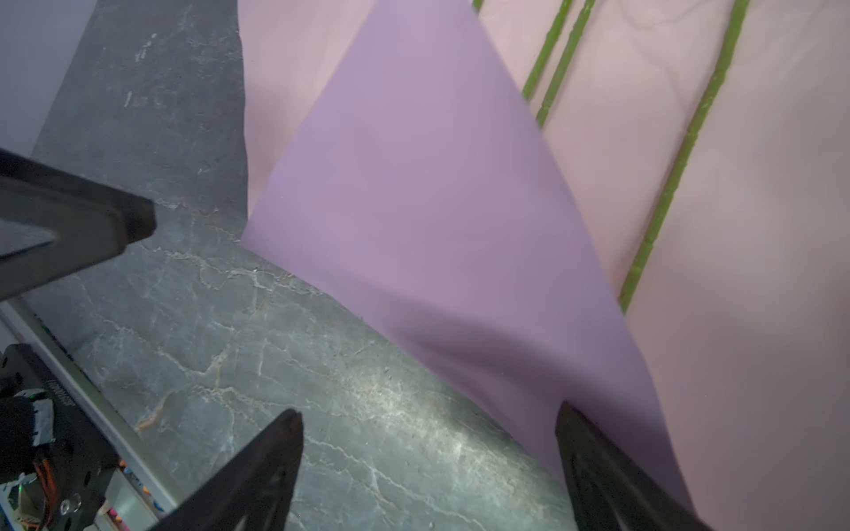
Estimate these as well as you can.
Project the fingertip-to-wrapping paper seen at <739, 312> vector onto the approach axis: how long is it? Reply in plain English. About 3.6 cm, forward only.
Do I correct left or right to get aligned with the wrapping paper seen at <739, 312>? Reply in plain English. Right!
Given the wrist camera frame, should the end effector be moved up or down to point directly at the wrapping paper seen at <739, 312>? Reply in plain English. Go up.
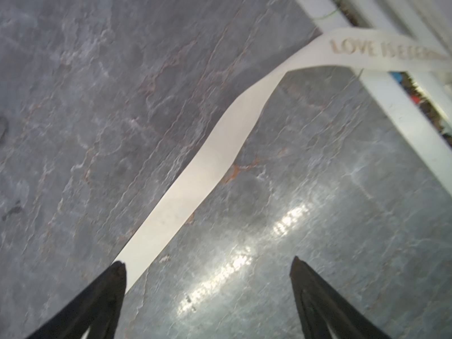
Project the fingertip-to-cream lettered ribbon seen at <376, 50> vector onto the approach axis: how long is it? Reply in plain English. About 7.3 cm, forward only.
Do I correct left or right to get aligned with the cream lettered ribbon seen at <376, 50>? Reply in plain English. Right!
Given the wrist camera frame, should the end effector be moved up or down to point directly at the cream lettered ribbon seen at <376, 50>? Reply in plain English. Go up.
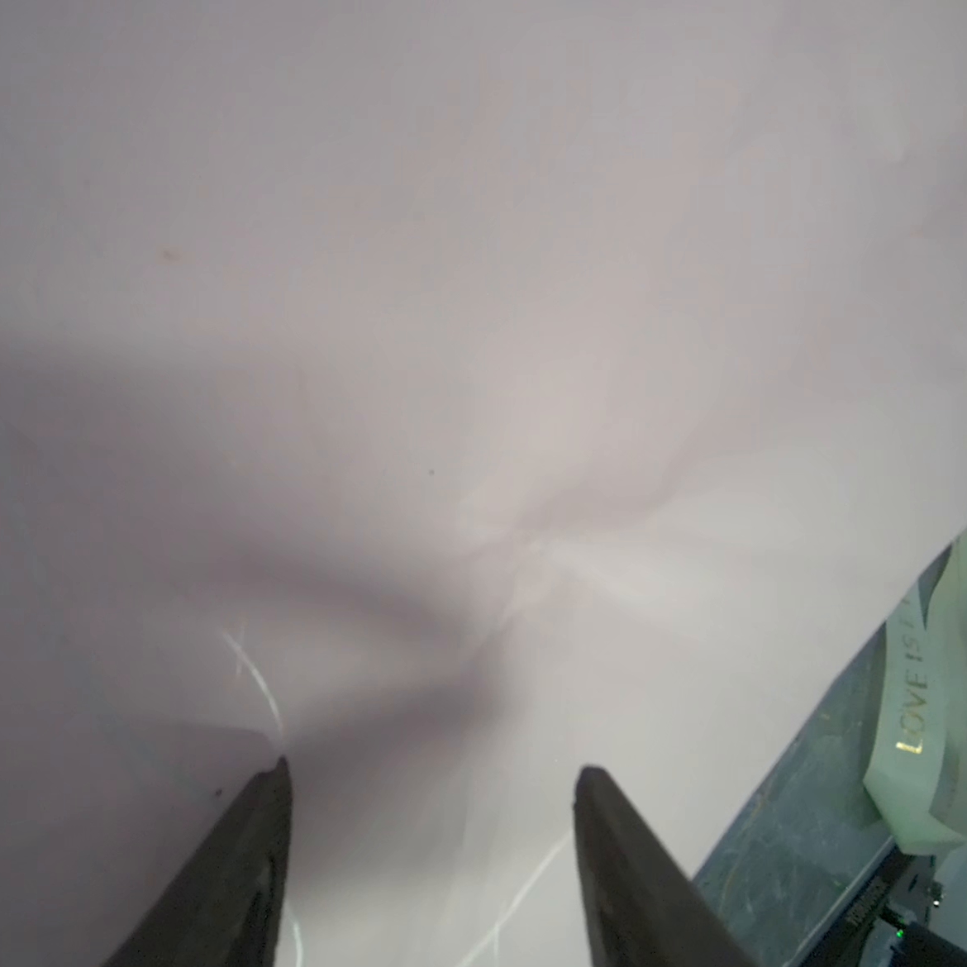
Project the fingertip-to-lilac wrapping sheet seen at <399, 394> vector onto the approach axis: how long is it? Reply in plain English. About 3.3 cm, forward only.
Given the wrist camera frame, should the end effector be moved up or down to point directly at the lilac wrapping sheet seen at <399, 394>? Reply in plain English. Go up.
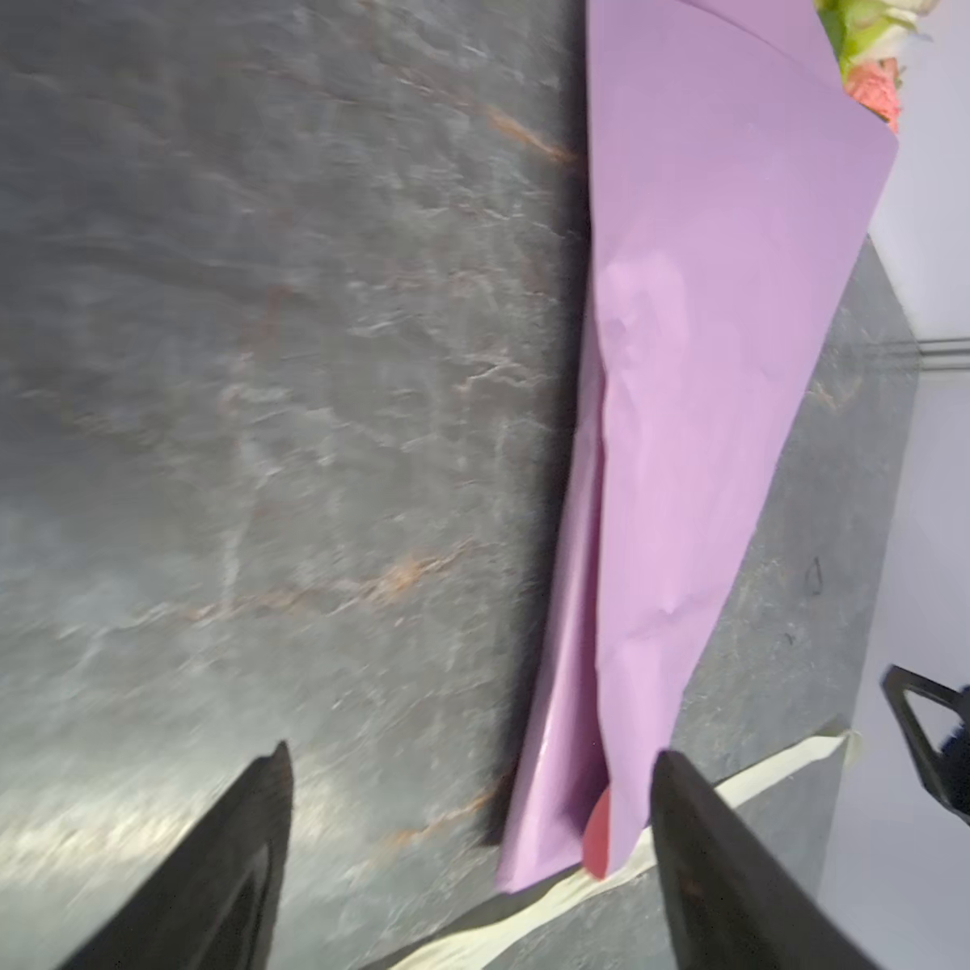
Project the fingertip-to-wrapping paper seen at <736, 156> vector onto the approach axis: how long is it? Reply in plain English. About 21.9 cm, forward only.
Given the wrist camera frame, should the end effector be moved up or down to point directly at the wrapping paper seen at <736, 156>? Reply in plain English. Go up.
